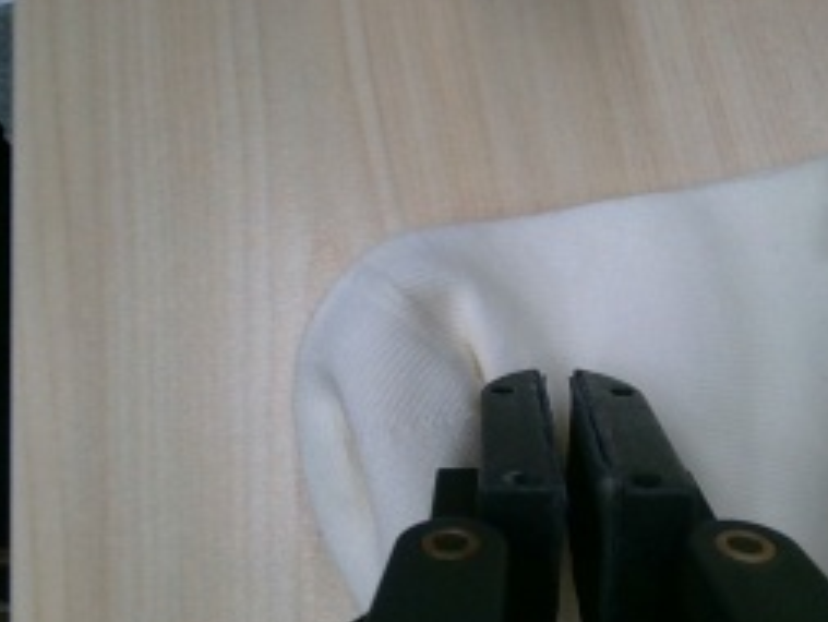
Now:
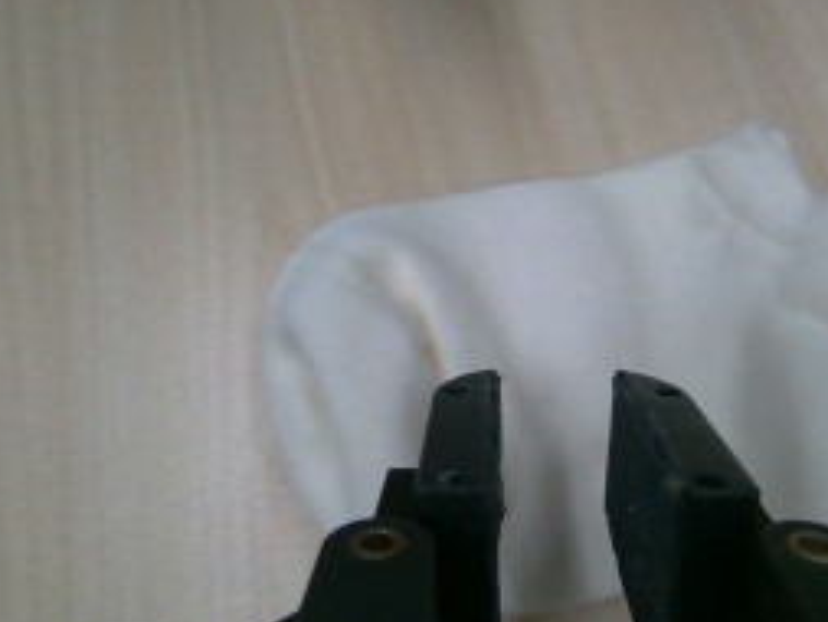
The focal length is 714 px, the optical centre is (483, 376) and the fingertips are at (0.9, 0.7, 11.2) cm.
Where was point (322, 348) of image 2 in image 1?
[362, 393]
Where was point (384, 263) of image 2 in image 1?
[443, 302]
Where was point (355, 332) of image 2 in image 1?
[402, 378]
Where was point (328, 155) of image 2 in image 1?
[390, 159]
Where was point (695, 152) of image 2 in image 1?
out of view
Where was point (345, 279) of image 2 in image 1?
[396, 317]
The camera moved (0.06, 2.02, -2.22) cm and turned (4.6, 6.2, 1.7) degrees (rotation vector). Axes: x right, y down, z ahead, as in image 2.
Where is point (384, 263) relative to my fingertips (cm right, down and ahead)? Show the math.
In image 1: (443, 302)
Lens distortion: small
Without the rotation = (443, 302) rotated by (-4.6, -6.2, -1.7) degrees = (364, 361)
Disparity in y = 361 - 263 = 98 px
Pixels from centre = 361 - 376 = -15 px
Depth = (focal length · move down - pixels from centre · move ahead) / disparity = (714 · 2.02 - (-15) · (-2.22)) / 98 = (1442.28 - 33.3) / 98 = 1408.98 / 98 = 14.4 cm
Right of the camera = (x - centre x) · depth / focal length = (384 - 483) · 14.4 / 714 = -2.0 cm
Down from the camera = (y - centre y) · depth / focal length = (263 - 376) · 14.4 / 714 = -2.3 cm
Offset = (right, down, depth) - fingertips = (-2.0, -2.3, 14.4) - (0.9, 0.7, 11.2) = (-2.9, -3.0, 3.2) cm
Between the fingers? no
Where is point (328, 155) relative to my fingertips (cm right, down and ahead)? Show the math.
In image 1: (390, 159)
Lens distortion: small
Without the rotation = (390, 159) rotated by (-4.6, -6.2, -1.7) degrees = (307, 221)
Disparity in y = 221 - 155 = 66 px
Pixels from centre = 221 - 376 = -155 px
Depth = (focal length · move down - pixels from centre · move ahead) / disparity = (714 · 2.02 - (-155) · (-2.22)) / 66 = (1442.28 - 344.1) / 66 = 1098.18 / 66 = 16.6 cm
Right of the camera = (x - centre x) · depth / focal length = (328 - 483) · 16.6 / 714 = -3.6 cm
Down from the camera = (y - centre y) · depth / focal length = (155 - 376) · 16.6 / 714 = -5.1 cm
Offset = (right, down, depth) - fingertips = (-3.6, -5.1, 16.6) - (0.9, 0.7, 11.2) = (-4.5, -5.8, 5.4) cm
Between the fingers? no
